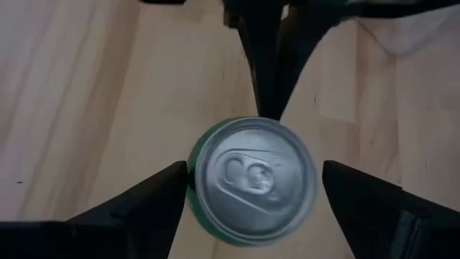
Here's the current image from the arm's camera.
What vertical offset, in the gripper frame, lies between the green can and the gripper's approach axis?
down 0.6 centimeters
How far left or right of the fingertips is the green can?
left 0.1 centimeters
